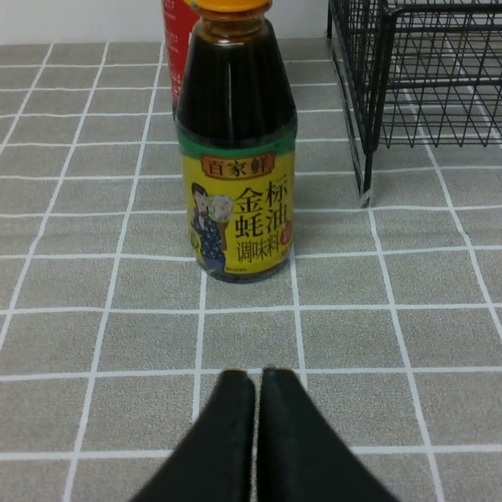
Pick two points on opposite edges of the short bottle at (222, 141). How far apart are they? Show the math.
Physical span ≈ 5.4 cm
Edge pixels: (178, 141), (295, 141)
Apparent span = 295 − 178 = 117 px
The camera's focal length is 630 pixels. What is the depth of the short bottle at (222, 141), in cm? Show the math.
Depth = focal length × physical span / apparent span = 630 × 5.4 / 117 = 29.1 cm
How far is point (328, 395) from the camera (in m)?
0.28
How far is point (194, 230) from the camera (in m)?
0.33
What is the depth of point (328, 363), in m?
0.29
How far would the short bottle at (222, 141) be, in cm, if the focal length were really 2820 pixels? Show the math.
Depth = focal length × physical span / apparent span = 2820 × 5.4 / 117 = 130.2 cm
